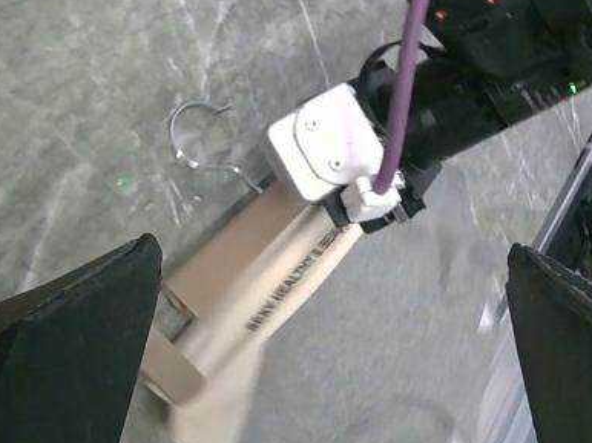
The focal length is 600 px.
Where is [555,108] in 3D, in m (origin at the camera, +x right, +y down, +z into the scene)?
(0.309, -0.135, 0.681)

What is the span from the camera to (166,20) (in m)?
0.400

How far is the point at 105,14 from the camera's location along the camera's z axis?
37.6 centimetres

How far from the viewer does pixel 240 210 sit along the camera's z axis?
0.406 m

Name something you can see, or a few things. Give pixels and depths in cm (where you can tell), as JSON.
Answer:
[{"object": "underwear", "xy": [374, 397], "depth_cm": 44.3}, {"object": "hanger", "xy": [183, 155]}]

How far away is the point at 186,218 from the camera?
384 millimetres

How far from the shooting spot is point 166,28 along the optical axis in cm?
39.9

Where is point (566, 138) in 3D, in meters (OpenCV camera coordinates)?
(0.322, -0.098, 0.682)

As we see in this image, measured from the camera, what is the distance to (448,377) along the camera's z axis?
491mm

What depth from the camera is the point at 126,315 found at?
134 mm

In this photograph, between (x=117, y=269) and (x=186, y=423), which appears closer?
(x=117, y=269)

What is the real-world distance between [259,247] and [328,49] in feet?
0.640

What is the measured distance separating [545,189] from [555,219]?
0.035 metres

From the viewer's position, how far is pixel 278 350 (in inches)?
15.90

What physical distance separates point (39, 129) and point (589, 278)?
1.836 ft

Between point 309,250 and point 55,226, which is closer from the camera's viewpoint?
point 55,226

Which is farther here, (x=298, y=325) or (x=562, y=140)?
(x=562, y=140)
